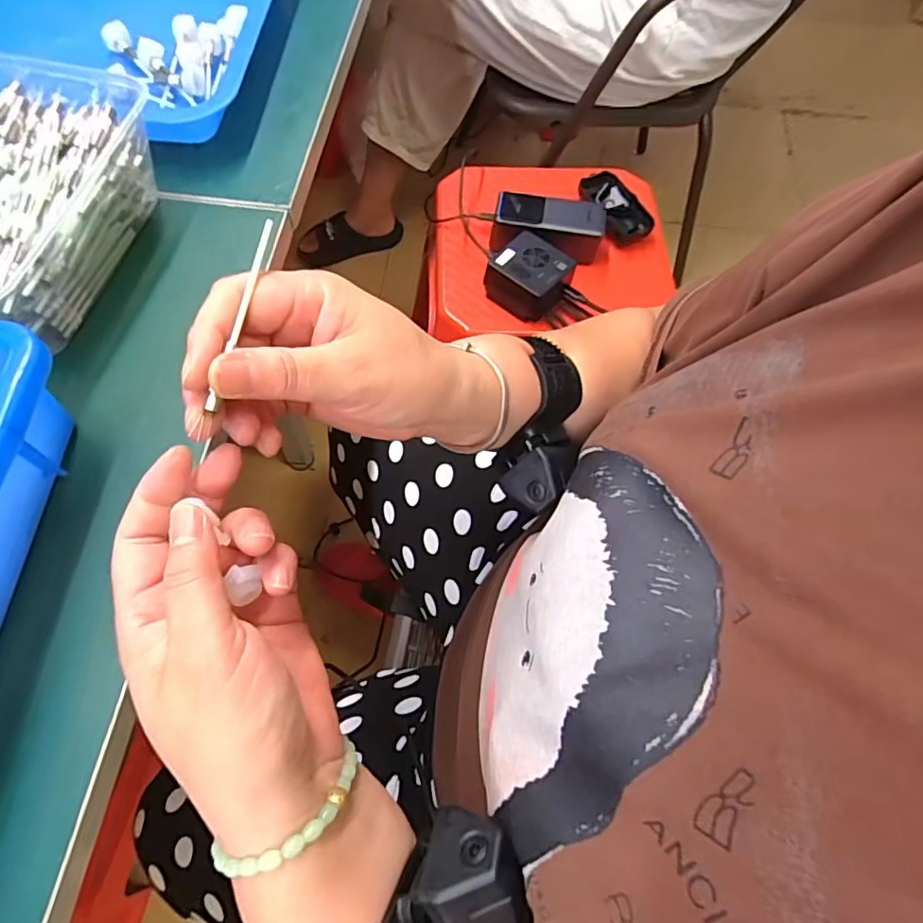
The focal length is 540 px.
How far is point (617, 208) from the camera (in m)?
0.685
